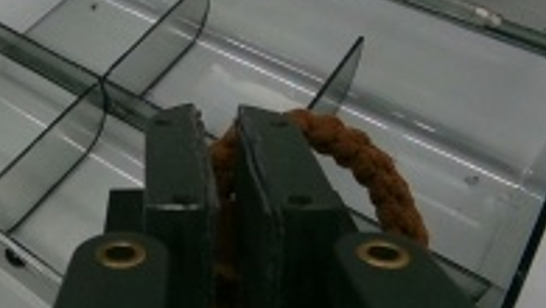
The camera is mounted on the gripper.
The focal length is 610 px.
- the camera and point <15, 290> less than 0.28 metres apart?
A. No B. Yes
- B. Yes
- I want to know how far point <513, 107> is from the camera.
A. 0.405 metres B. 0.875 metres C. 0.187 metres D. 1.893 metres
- C. 0.187 metres
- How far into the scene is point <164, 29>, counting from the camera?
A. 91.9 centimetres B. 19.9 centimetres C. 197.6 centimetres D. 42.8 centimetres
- B. 19.9 centimetres
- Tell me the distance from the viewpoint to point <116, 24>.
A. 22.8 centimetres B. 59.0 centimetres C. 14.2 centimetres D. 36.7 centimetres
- A. 22.8 centimetres
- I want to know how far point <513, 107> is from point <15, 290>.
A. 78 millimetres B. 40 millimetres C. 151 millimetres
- C. 151 millimetres
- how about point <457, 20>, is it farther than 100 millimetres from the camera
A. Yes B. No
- A. Yes
